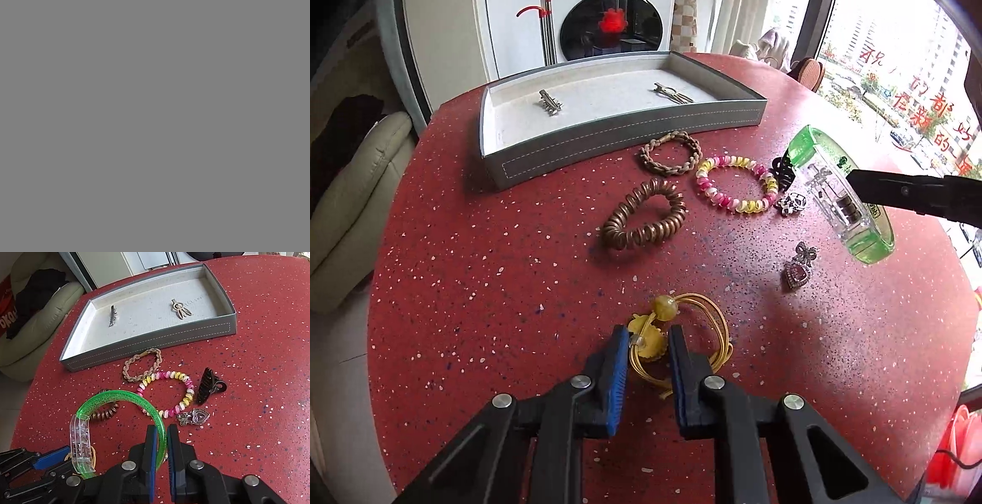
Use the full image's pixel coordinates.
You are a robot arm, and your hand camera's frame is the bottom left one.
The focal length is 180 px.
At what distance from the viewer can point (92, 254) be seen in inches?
32.71

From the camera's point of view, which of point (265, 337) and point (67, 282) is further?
point (67, 282)

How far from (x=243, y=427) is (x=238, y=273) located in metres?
0.350

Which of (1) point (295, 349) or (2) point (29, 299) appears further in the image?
(2) point (29, 299)

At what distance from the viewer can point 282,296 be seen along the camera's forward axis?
9.71 inches

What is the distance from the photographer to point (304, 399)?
0.148 metres

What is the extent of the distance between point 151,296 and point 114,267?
0.770 m

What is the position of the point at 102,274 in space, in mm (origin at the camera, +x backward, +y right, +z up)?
(-950, -325, 647)

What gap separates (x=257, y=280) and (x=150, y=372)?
0.306 metres

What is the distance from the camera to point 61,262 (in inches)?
42.35

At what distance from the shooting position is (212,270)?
366 mm

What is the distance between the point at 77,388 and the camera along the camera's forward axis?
28.1 cm

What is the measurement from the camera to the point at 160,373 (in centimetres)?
22.8

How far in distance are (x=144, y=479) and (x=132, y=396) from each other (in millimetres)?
71

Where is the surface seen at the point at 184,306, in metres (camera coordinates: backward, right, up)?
(-0.291, 0.050, 0.123)

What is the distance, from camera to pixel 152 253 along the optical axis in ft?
3.556

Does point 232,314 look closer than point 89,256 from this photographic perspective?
Yes
